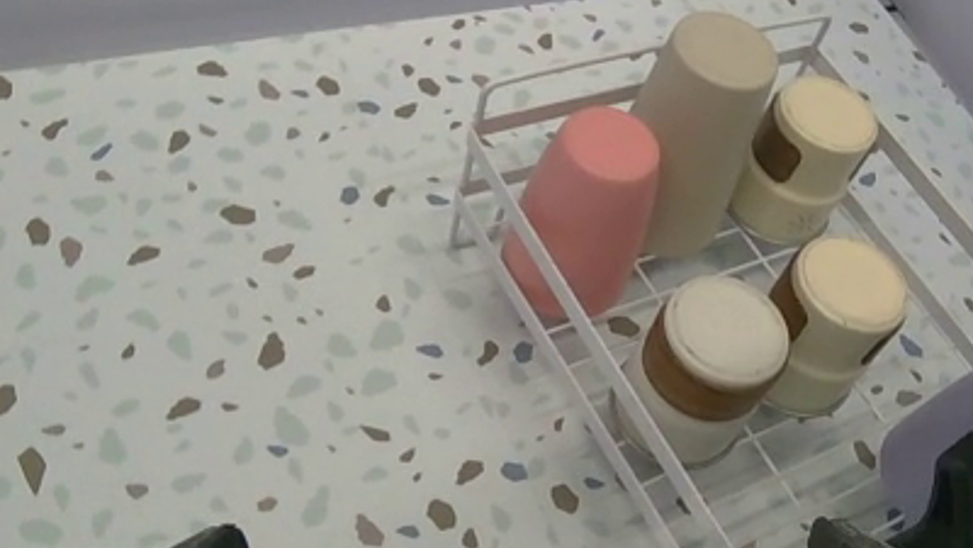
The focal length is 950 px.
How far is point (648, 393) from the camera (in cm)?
48.5
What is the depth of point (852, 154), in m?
0.560
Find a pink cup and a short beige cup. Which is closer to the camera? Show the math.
Pink cup: pixel (592, 191), depth ≈ 47.4 cm
Short beige cup: pixel (818, 130), depth ≈ 55.8 cm
Comparison: 47.4 < 55.8
Answer: pink cup
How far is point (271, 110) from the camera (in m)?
0.637
